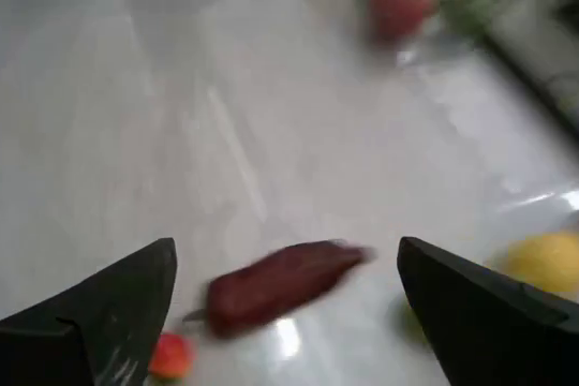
Q: Consider two statements: the yellow lemon located at (547, 262) is to the right of the red pepper located at (254, 294), and the yellow lemon located at (547, 262) is to the left of the red pepper located at (254, 294). Which statement holds, the first claim or the second claim? Format: JSON
A: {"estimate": "the first claim"}
Q: If this image were rotated 180 degrees, on which side of the red pepper located at (254, 294) would the yellow lemon located at (547, 262) be, right or left? Format: JSON
A: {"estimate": "left"}
